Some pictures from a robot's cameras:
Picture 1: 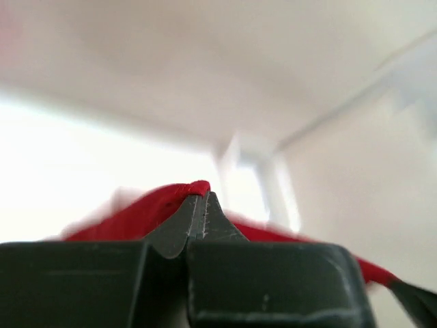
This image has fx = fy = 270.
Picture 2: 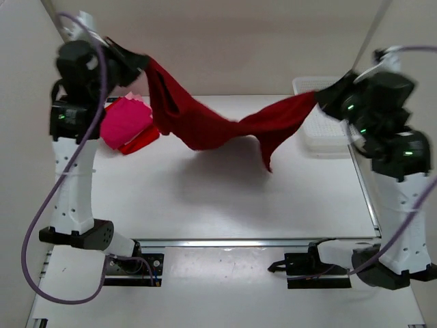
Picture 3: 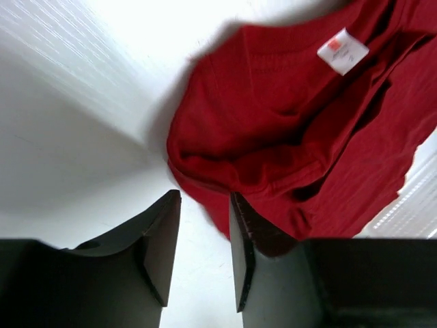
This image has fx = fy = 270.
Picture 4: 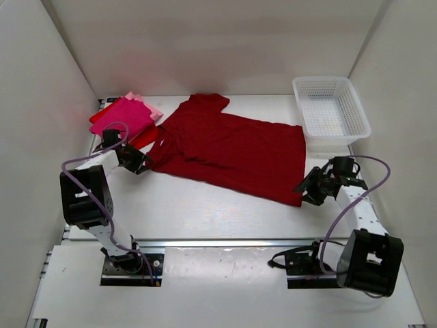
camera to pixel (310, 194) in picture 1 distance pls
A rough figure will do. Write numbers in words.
Nine hundred thirty-seven millimetres

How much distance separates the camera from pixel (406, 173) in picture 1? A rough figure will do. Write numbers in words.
Seven hundred twenty-four millimetres

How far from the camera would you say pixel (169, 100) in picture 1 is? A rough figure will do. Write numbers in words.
Seven hundred seventeen millimetres

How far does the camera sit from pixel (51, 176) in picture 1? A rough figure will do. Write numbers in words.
Five hundred eighty-one millimetres

